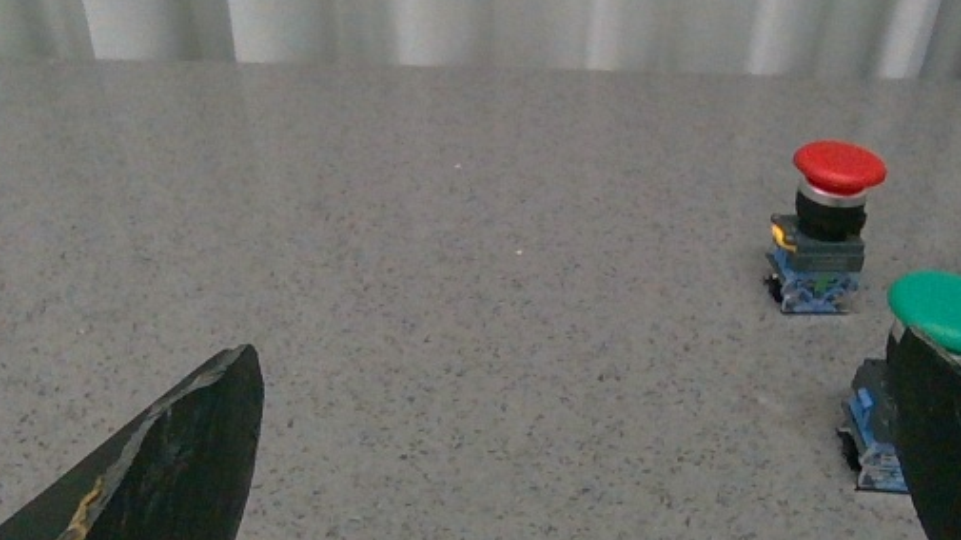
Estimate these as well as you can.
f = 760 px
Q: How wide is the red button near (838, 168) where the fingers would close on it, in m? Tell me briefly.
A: The estimated width of the red button near (838, 168) is 0.037 m.
